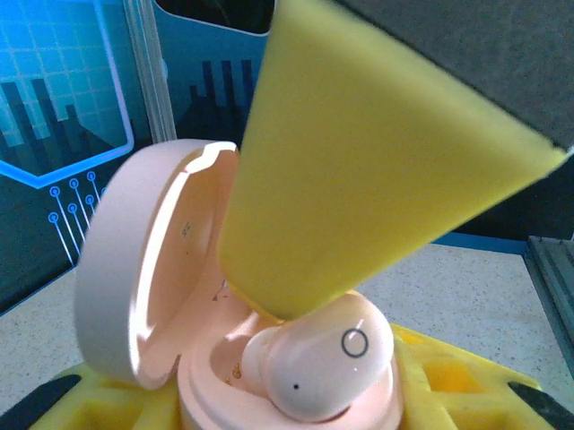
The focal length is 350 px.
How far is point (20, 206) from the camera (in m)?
0.523
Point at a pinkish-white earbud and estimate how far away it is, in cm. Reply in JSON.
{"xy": [314, 363], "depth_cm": 6.0}
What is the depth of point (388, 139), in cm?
3.5
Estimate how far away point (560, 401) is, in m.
0.336
